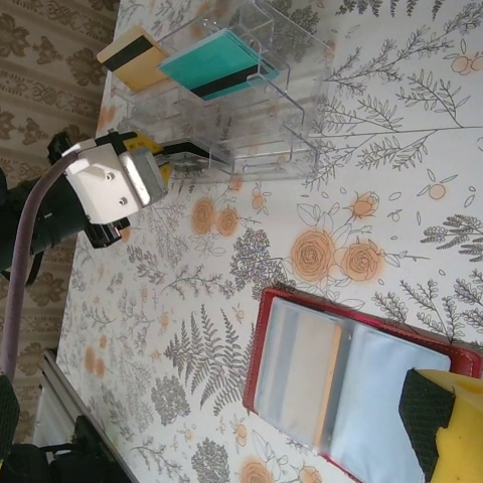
I need to move sideways to line up with the tan credit card, and the move is 6.3 cm left.
The distance between the camera and the tan credit card comes out to 35.2 cm.
The gripper-frame vertical offset from the gripper line to the tan credit card comes out to 7.2 cm up.
